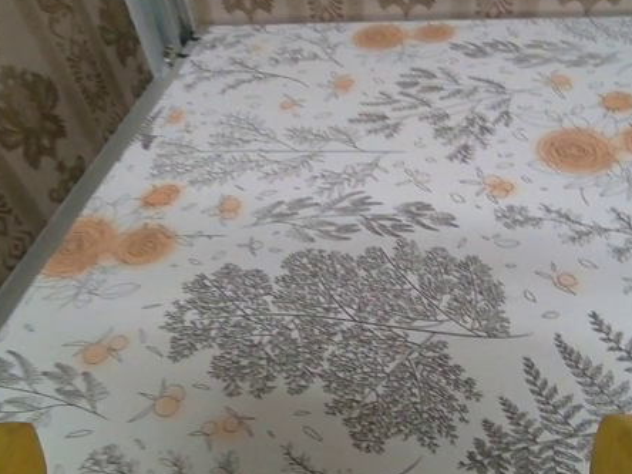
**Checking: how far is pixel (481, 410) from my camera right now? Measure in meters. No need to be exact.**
0.21

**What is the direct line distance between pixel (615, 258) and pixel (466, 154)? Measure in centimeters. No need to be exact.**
10

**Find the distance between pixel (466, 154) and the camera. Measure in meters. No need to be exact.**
0.32

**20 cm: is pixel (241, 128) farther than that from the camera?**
yes

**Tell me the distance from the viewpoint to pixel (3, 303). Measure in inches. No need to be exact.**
14

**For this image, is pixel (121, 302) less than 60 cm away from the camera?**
yes

